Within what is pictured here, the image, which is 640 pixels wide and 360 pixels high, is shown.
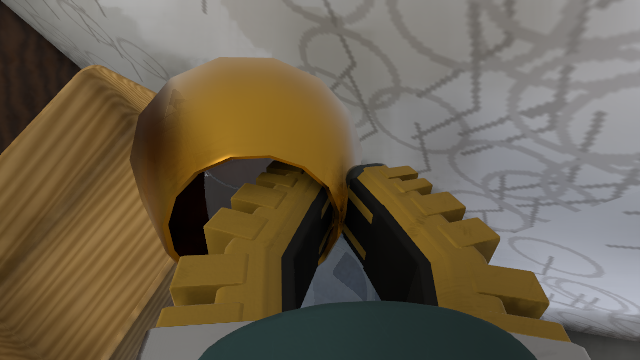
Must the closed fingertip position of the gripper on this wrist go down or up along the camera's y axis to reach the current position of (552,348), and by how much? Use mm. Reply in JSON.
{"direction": "down", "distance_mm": 19}

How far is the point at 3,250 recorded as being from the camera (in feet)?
1.10

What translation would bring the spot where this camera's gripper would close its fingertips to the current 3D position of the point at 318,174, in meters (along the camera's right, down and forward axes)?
(-0.008, -0.013, -0.020)

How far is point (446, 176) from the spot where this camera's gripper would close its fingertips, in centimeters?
21.9

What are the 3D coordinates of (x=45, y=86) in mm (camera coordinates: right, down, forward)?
(-655, -223, 738)

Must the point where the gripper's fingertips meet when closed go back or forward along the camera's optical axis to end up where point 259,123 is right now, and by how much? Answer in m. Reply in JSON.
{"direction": "back", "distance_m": 0.021}

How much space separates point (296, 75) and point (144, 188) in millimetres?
68

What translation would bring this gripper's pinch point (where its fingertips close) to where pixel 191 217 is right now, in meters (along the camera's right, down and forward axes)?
(-0.071, 0.007, 0.036)

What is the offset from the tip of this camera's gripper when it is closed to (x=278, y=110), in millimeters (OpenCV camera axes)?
(-21, -34, -16)

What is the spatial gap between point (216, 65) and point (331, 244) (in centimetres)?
7.6

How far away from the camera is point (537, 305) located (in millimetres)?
67

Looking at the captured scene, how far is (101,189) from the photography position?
376 millimetres

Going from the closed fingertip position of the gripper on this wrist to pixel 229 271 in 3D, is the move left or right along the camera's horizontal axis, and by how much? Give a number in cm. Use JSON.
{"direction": "left", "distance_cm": 2.8}

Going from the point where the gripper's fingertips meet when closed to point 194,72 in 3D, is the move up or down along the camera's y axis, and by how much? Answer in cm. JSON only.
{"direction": "up", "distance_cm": 5.0}

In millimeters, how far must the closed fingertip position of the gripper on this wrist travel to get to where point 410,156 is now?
207

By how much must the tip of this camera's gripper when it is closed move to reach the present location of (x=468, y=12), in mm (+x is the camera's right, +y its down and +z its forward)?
(65, -93, 33)

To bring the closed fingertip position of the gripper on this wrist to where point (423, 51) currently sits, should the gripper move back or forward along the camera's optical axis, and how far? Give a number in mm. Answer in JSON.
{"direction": "forward", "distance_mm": 67}

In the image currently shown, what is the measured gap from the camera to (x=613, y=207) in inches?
8.59

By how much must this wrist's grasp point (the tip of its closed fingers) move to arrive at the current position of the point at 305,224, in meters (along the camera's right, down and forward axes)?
(-0.012, 0.001, -0.030)
